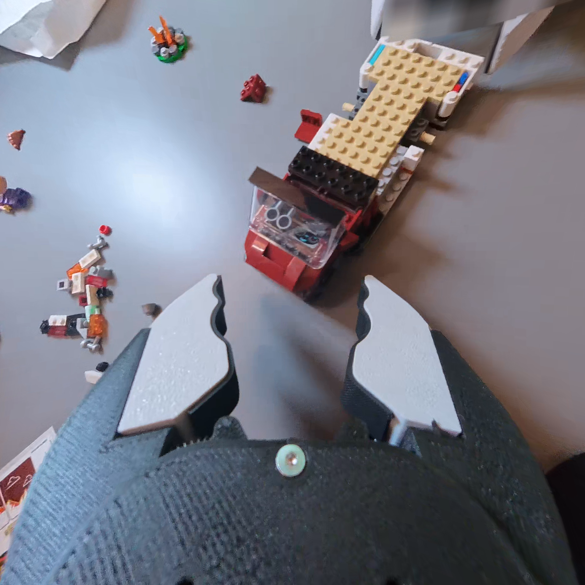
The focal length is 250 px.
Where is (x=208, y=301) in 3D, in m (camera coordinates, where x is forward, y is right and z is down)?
(0.103, -0.035, 0.004)

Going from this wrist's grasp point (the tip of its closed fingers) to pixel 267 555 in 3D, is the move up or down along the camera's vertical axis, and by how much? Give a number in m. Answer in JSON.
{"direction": "down", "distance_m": 0.050}

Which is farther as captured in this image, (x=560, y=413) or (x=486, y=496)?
(x=560, y=413)

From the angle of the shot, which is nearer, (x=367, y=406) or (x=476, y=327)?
(x=367, y=406)

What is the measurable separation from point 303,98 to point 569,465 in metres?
0.274

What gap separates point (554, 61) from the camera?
156 millimetres

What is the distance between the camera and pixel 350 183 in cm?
12.8

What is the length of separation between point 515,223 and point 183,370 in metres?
0.190

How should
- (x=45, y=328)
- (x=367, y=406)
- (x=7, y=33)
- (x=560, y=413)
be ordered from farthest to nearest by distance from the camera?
(x=7, y=33)
(x=45, y=328)
(x=560, y=413)
(x=367, y=406)

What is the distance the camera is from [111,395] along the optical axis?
66 mm

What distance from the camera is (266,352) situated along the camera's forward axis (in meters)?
0.161

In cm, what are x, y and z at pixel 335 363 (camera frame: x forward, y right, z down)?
(15.2, 2.7, 4.4)

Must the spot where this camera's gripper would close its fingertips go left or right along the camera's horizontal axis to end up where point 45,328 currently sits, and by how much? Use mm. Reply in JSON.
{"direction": "left", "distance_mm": 195}

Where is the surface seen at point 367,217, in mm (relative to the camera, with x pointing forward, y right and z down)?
(142, 44, -43)

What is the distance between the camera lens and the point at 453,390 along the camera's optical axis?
68 millimetres

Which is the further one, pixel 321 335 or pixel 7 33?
pixel 7 33

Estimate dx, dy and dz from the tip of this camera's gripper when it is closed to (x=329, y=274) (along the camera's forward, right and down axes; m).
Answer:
(0.008, 0.023, -0.002)

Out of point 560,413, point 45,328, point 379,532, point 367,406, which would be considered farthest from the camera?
point 45,328

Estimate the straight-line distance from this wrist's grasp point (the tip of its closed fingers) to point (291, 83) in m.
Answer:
0.163

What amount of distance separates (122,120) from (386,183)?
242 millimetres

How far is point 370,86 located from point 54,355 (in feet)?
1.000

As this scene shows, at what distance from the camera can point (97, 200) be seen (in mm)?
213

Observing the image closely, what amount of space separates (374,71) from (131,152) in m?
0.202

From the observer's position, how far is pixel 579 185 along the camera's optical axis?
141mm

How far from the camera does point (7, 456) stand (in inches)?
7.28

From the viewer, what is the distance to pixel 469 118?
16.1cm

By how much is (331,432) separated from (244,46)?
30.6 centimetres
